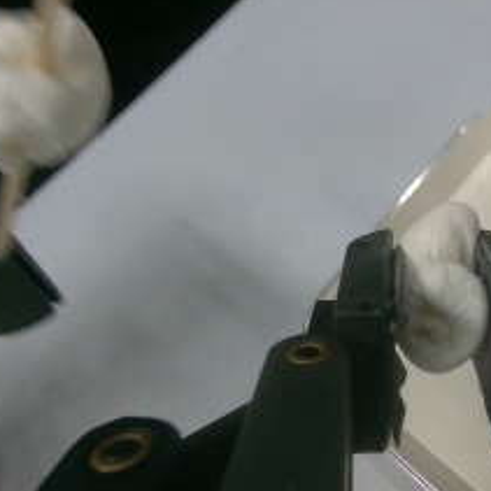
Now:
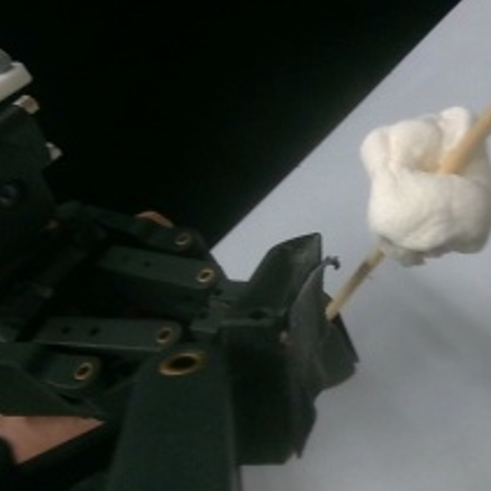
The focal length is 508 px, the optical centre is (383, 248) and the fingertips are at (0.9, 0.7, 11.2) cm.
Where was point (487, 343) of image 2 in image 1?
[267, 295]
